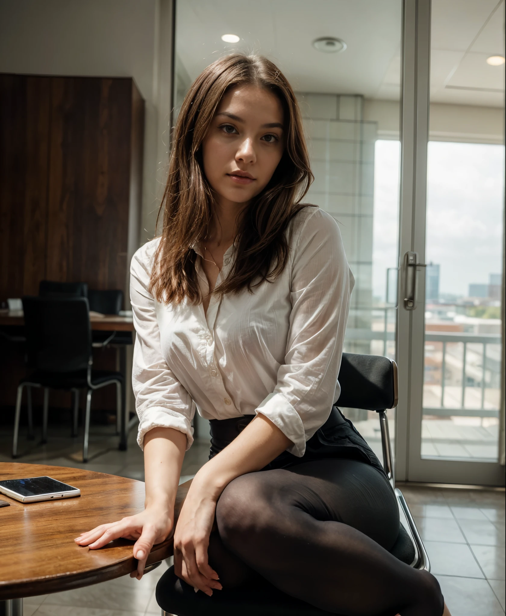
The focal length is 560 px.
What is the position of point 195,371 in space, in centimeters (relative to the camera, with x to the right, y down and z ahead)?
(-11, 12, 108)

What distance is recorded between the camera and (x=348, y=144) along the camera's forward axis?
3.02m

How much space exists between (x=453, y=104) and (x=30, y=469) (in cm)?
279

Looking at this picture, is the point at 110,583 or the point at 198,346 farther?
the point at 110,583

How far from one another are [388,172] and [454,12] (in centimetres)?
88

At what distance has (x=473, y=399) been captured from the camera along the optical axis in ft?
10.1

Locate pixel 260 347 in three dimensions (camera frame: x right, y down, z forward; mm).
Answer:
(13, 74, 1045)

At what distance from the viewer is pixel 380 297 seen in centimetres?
304

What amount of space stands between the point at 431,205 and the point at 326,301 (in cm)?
222

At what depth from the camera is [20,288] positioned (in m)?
4.32

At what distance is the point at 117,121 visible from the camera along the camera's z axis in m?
4.15

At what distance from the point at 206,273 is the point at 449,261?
2217 mm

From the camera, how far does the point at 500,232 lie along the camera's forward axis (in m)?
3.06

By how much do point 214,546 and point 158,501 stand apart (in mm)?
109

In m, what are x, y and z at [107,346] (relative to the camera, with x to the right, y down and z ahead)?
(-1.07, 0.28, 4.11)

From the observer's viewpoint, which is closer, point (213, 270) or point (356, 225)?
point (213, 270)

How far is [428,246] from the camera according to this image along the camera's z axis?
302cm

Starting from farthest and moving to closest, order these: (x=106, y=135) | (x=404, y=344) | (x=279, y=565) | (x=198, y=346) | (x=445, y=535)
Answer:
(x=106, y=135)
(x=404, y=344)
(x=445, y=535)
(x=198, y=346)
(x=279, y=565)

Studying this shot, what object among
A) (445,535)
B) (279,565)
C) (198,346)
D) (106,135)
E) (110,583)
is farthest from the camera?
(106,135)

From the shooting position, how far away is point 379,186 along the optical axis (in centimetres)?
300

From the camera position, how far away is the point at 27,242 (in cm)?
427

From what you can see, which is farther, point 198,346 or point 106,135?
point 106,135

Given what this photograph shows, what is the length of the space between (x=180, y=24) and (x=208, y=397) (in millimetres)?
2654
